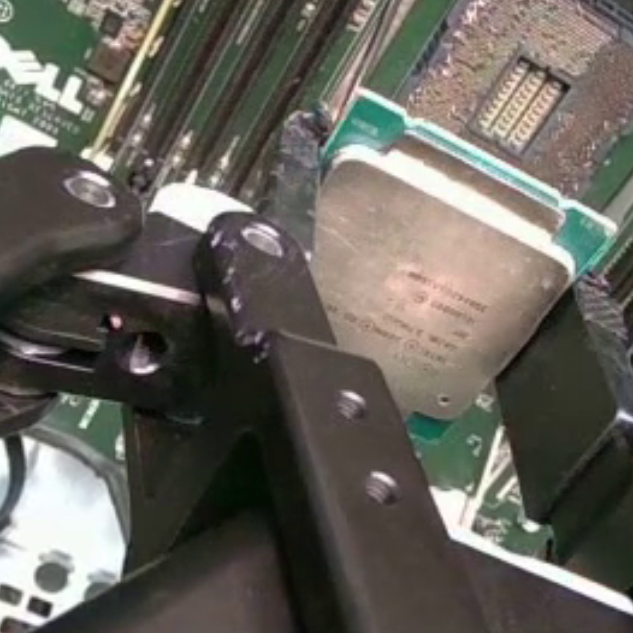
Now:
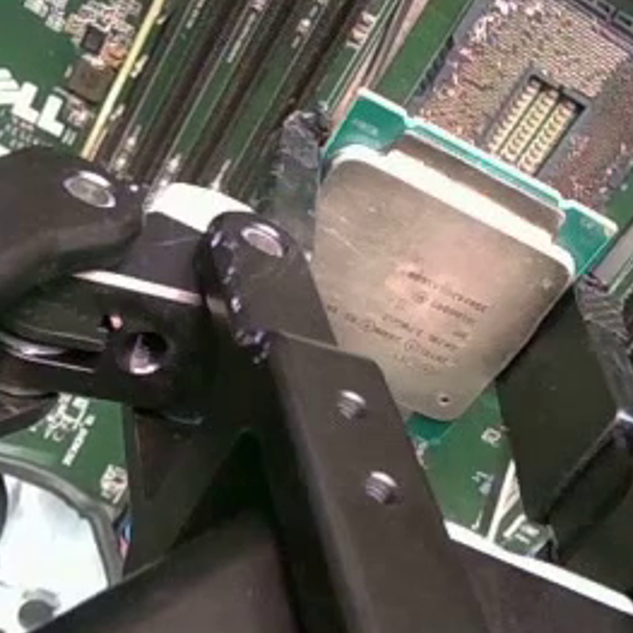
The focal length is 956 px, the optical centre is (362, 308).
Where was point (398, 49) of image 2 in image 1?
[395, 31]
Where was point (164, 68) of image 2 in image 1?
[178, 50]
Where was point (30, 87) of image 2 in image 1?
[52, 68]
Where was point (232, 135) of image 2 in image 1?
[241, 112]
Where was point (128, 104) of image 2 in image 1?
[145, 83]
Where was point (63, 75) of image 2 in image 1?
[83, 57]
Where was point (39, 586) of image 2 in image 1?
[54, 548]
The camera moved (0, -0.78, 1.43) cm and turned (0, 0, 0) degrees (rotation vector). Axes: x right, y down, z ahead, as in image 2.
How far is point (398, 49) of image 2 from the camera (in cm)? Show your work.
Match in image 1: (395, 31)
Lens distortion: small
Without the rotation = (395, 31) rotated by (0, 0, 0) degrees = (395, 31)
Shift in y = 31 − 49 = -18 px
Pixels from centre = 31 − 308 = -277 px
Depth = (focal length × move down − pixels from centre × move ahead) / shift = (956 × (-0.78) − (-277) × 1.43) / (-18) = (-745.68 − (-396.11)) / (-18) = -349.57 / (-18) = 19.4 cm
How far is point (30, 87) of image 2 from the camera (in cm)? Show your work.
Match in image 1: (52, 68)
Lens distortion: small
Without the rotation = (52, 68) rotated by (0, 0, 0) degrees = (52, 68)
Shift in x = 52 − 30 = 22 px
Pixels from centre = 52 − 362 = -310 px
Depth = (focal length × move right − pixels from centre × move ahead) / shift = (956 × 0 − (-310) × 1.43) / 22 = (0 − (-443.3)) / 22 = 443.3 / 22 = 20.2 cm
